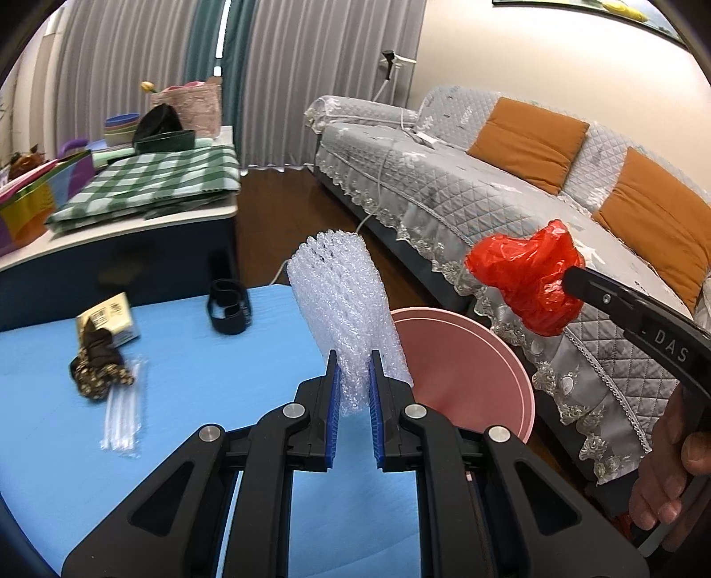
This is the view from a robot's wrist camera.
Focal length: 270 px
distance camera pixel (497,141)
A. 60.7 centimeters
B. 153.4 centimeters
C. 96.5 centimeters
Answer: C
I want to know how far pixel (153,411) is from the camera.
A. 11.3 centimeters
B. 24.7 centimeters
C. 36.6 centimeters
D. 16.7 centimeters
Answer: D
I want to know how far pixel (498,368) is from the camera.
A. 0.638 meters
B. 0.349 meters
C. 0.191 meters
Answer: B
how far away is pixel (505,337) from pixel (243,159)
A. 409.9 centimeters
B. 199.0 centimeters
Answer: B
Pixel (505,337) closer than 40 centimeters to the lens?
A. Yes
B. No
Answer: B
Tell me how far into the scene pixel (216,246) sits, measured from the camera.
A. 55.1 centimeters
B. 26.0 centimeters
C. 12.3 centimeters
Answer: B
